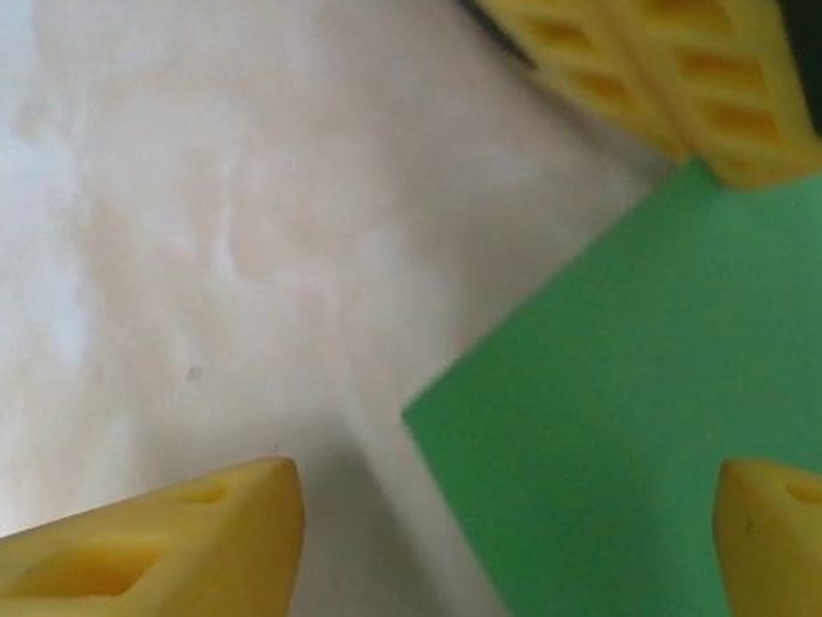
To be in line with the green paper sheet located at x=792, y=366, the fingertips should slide 49 mm right.
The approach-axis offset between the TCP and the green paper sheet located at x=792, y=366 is 30 mm.
